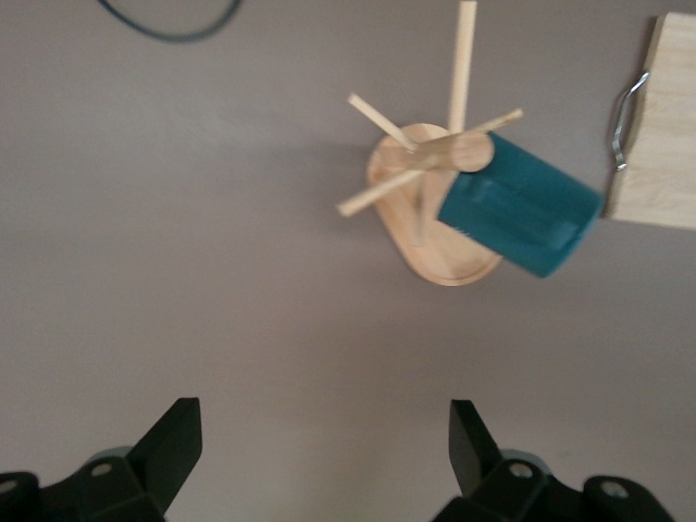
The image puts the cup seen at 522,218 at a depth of 285 mm.
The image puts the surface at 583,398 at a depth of 612 mm.
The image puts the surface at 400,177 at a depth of 292 mm.
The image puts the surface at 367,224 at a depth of 550 mm.
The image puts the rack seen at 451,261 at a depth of 551 mm.
